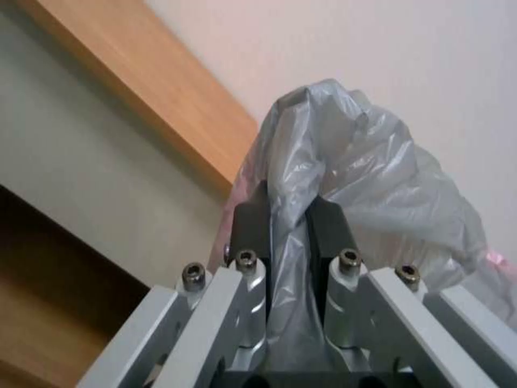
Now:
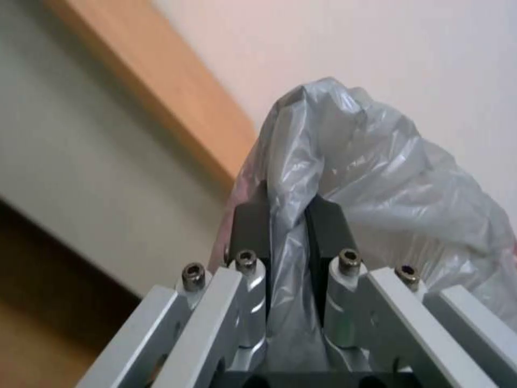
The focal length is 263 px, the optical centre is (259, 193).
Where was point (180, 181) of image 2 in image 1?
[179, 185]
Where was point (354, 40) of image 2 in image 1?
[356, 36]
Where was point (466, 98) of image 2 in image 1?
[477, 87]
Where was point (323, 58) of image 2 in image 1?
[326, 56]
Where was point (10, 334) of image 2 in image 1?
[43, 322]
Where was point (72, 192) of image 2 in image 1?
[87, 198]
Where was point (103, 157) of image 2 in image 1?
[112, 166]
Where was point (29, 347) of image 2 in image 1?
[59, 335]
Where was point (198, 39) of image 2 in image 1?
[204, 47]
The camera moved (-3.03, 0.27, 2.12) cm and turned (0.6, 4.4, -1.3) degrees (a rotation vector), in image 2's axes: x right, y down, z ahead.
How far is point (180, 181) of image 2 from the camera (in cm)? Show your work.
Match in image 1: (179, 185)
Lens distortion: small
Without the rotation = (179, 185) rotated by (-0.6, -4.4, 1.3) degrees = (157, 185)
Parallax in x = 157 - 180 = -23 px
Pixels from centre = 157 - 259 = -102 px
Depth = (focal length · move right - pixels from centre · move ahead) / parallax = (263 · (-3.03) - (-102) · 2.12) / (-23) = (-796.89 - (-216.24)) / (-23) = -580.65 / (-23) = 25.2 cm
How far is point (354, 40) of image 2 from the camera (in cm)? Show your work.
Match in image 1: (356, 36)
Lens distortion: small, but non-square pixels can throw off triangulation
Depth ≈ 55.2 cm
